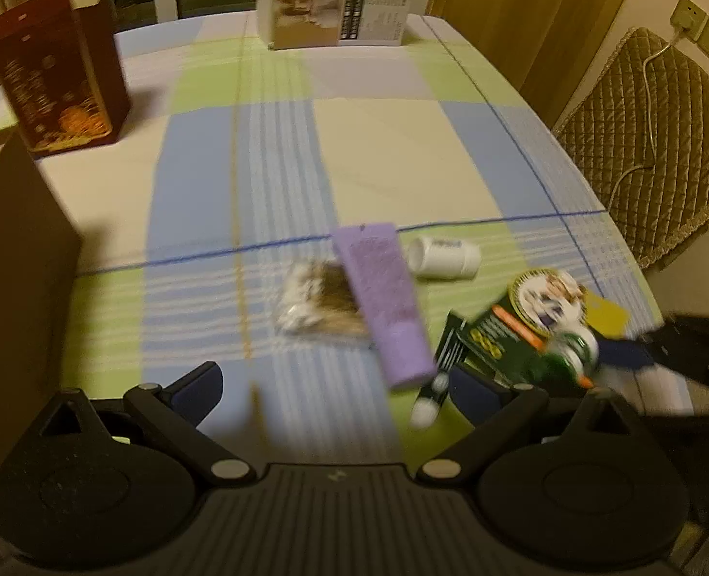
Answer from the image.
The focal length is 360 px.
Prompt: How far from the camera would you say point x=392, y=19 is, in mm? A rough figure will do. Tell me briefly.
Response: Point x=392, y=19 sits 380mm from the camera.

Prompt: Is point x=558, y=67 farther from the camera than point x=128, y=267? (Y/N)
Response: Y

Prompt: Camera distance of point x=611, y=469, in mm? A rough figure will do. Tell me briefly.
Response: Point x=611, y=469 has a depth from the camera of 48mm.

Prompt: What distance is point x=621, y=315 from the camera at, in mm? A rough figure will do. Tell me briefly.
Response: The estimated depth of point x=621, y=315 from the camera is 205mm.

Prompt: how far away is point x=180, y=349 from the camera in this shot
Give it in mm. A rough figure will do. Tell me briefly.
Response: In this image, the depth of point x=180, y=349 is roughly 202mm.

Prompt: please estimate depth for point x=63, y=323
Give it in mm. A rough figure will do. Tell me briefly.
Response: The range from the camera to point x=63, y=323 is 187mm.

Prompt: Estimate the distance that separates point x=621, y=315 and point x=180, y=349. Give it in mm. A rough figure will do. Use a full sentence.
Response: A straight line from point x=621, y=315 to point x=180, y=349 would be 298mm long.

